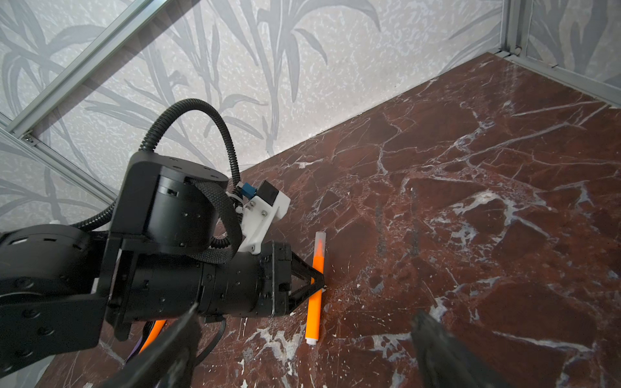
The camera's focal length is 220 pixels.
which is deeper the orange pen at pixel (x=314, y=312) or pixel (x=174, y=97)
pixel (x=174, y=97)

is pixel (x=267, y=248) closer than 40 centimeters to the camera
yes

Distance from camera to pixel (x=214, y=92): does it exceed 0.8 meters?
no

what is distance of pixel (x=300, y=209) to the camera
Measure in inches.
17

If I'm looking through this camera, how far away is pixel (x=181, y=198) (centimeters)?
15

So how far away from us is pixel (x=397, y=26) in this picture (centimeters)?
47

